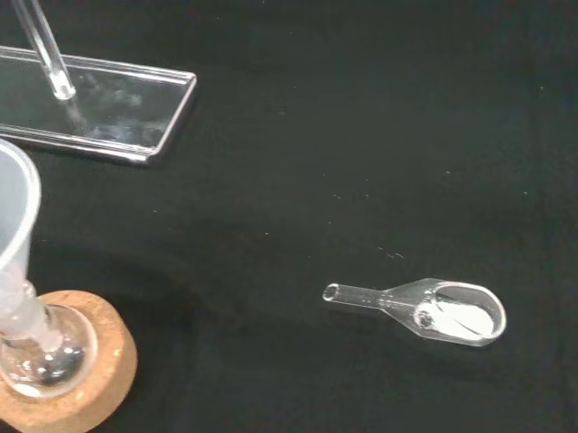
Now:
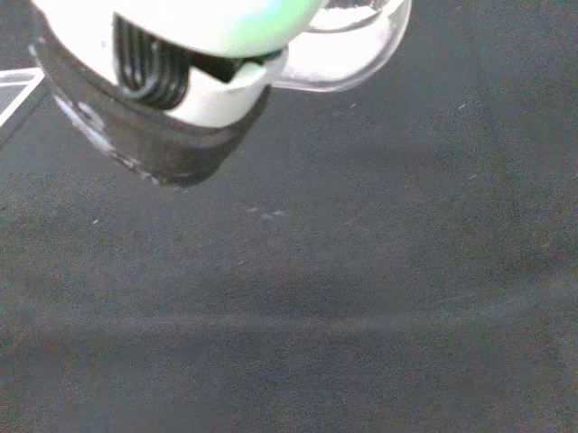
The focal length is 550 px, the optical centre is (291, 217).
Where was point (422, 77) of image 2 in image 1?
[503, 151]
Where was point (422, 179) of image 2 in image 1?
[500, 243]
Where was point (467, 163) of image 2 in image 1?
[531, 236]
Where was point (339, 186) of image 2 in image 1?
[443, 235]
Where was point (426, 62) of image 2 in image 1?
[507, 138]
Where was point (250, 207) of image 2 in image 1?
[380, 240]
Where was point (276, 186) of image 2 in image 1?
[398, 226]
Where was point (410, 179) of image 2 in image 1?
[492, 240]
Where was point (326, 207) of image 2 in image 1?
[434, 251]
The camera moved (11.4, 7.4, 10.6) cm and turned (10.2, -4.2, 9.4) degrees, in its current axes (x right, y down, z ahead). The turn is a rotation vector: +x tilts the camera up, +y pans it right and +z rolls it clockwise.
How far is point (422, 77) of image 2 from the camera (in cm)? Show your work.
Match in image 1: (503, 151)
Lens distortion: small
Without the rotation = (503, 151) rotated by (-10.2, 4.2, -9.4) degrees = (542, 211)
Disparity in y = 211 - 77 = 134 px
Pixels from centre = 211 - 217 = -6 px
Depth = (focal length × move down - pixels from centre × move ahead) / disparity = (550 × 7.4 - (-6) × 10.6) / 134 = (4070 - (-63.6)) / 134 = 4133.6 / 134 = 30.8 cm
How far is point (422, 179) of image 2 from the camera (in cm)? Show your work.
Match in image 1: (500, 243)
Lens distortion: small
Without the rotation = (500, 243) rotated by (-10.2, 4.2, -9.4) degrees = (562, 305)
Disparity in x = 562 - 422 = 140 px
Pixels from centre = 562 - 291 = 271 px
Depth = (focal length × move right - pixels from centre × move ahead) / disparity = (550 × 11.4 - 271 × 10.6) / 140 = (6270 - 2872.6) / 140 = 3397.4 / 140 = 24.3 cm
